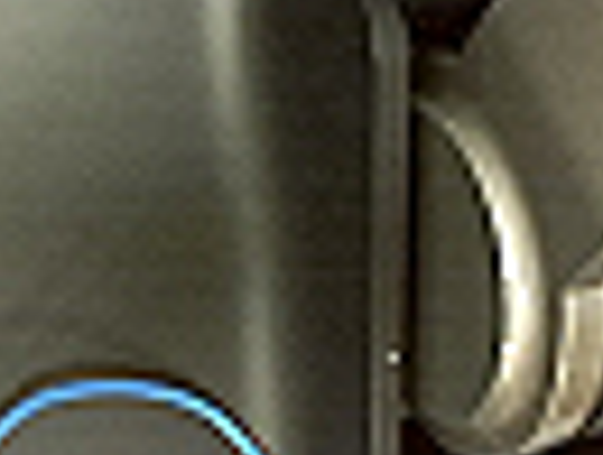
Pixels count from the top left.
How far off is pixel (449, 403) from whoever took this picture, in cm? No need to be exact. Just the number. 24
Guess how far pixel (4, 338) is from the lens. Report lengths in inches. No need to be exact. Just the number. 9
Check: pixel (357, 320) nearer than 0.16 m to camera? no
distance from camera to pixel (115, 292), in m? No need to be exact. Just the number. 0.25
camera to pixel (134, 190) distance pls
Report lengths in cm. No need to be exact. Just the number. 25
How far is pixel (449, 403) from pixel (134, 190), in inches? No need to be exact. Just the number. 4
